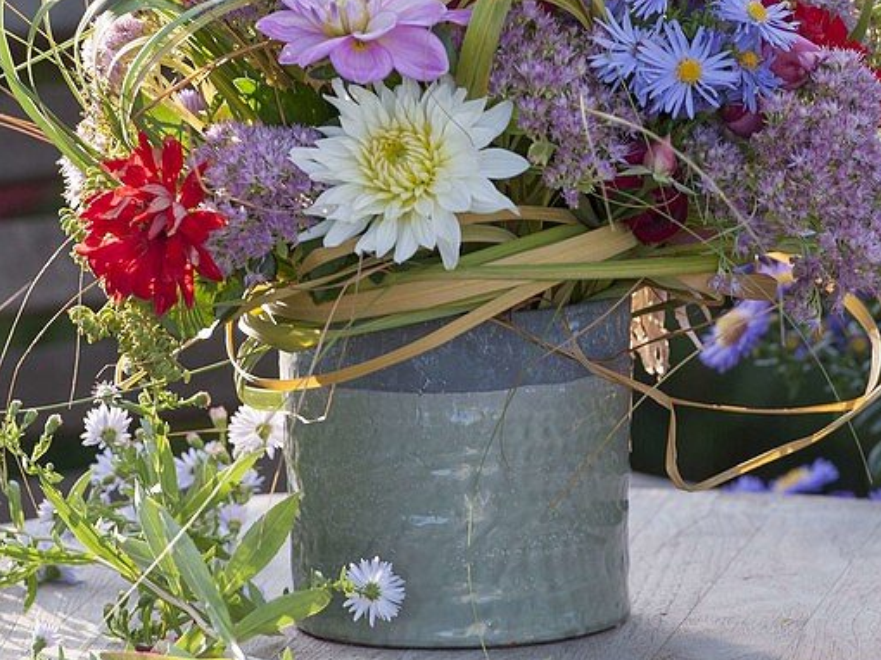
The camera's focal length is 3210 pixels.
Checking: how far is the white daisy-like flower seen at 406,168 from the red dahlia flower seen at 149,228?
about 0.11m
Please report the distance between the lens and the red dahlia flower seen at 149,228.
about 1.28m
Distance, the pink dahlia flower seen at 365,25 to the galvanized metal pot seen at 470,479?
about 0.21m
What's the camera depth reading for the galvanized metal pot?
about 1.36m
How much is the distance from pixel 284,539 to pixel 304,268?
about 0.12m
Please compute the straight-line distance between pixel 166,123 and pixel 674,57.
about 0.24m
Depth estimate for pixel 674,57, please.
about 1.30m
In this picture, how far from the camera is the white daisy-like flower seen at 406,168?
about 1.29m
